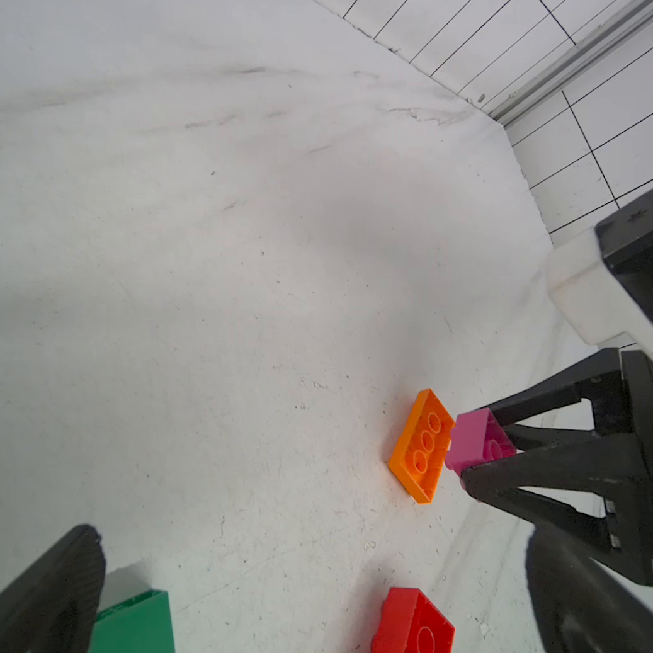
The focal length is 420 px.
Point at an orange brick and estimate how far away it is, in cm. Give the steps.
Pixel: (422, 446)
Edge pixels: (407, 492), (436, 397)
Size in pixels = √((436 − 407)² + (492 − 397)²) = 99 px
Actual size ≈ 6.5 cm
Depth = focal length × actual size ÷ size in pixels = 420 × 6.5 ÷ 99 = 27.6 cm
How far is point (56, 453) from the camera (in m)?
0.153
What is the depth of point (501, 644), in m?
0.265
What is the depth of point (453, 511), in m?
0.281
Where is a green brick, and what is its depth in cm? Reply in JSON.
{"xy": [133, 635], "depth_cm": 13.8}
